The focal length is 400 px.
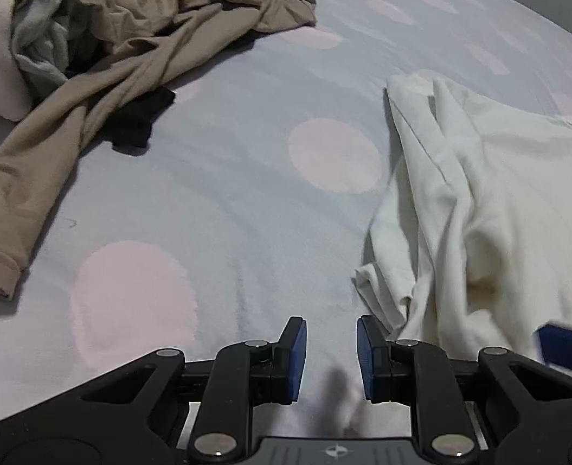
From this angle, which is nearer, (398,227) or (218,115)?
(398,227)

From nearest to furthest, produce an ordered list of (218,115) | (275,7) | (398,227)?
1. (398,227)
2. (218,115)
3. (275,7)

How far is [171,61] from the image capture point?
271 mm

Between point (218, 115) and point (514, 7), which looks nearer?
point (218, 115)

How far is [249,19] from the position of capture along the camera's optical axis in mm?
321

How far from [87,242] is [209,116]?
12.6 centimetres

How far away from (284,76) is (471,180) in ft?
0.618

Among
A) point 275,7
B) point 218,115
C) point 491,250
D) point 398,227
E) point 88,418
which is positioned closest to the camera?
point 88,418

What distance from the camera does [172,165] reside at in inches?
9.47

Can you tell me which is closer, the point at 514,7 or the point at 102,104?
the point at 102,104

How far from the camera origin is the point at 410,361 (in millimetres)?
97

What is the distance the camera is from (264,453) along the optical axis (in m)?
0.059

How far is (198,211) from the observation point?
22.4cm

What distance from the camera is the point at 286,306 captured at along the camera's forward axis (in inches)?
7.86

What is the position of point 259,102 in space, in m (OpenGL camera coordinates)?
(-0.022, 0.098, -0.293)

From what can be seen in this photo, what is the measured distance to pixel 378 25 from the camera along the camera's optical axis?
0.431m

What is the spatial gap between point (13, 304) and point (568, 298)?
0.330 metres

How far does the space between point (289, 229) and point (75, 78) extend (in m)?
0.170

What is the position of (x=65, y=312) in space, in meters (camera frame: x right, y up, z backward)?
(-0.110, -0.039, -0.175)

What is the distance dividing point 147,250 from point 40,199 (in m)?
0.067

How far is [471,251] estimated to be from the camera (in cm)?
18.2

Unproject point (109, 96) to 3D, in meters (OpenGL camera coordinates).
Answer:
(-0.116, 0.086, -0.233)

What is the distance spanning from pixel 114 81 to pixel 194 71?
0.085 metres
